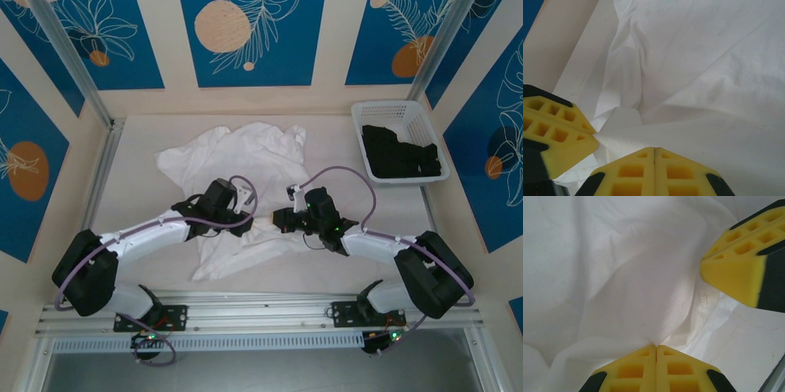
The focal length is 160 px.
- To point directly at the t-shirt @ (x=707, y=73), which way does the arm need to shift in the wrist camera view, upward or downward?
- Up
- would 50 mm of forward travel leave the gripper short of the t-shirt @ (x=707, y=73)
Answer yes or no.
- Yes
